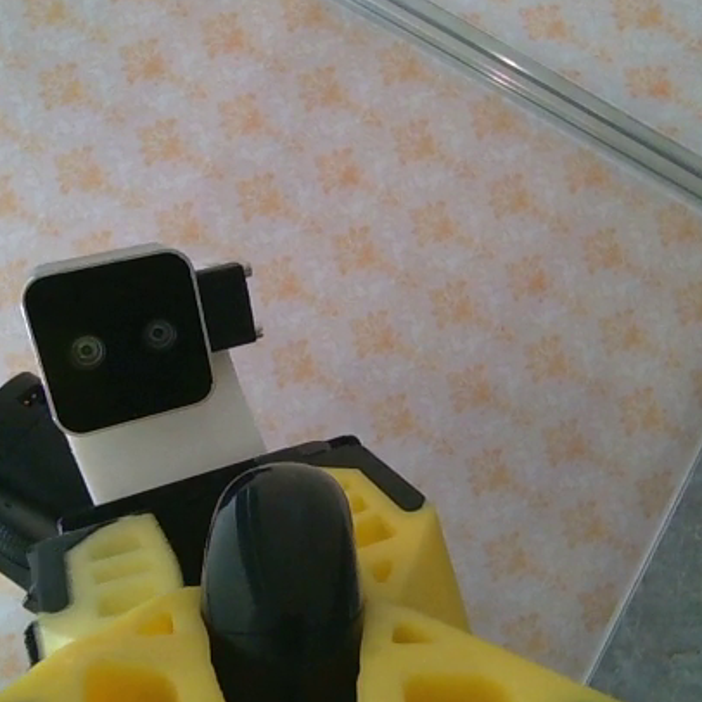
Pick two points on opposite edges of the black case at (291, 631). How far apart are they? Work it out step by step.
Real size: about 1.8 cm
Opposite edges: (208, 631), (362, 631)
Apparent size = 362 - 208 = 154 px
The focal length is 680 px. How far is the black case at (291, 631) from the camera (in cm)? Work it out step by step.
Depth = focal length * real size / apparent size = 680 * 1.8 / 154 = 7.9 cm
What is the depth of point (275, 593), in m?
0.077
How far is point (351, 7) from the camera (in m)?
0.766
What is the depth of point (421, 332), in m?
0.753
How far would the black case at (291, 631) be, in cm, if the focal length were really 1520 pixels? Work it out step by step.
Depth = focal length * real size / apparent size = 1520 * 1.8 / 154 = 17.8 cm
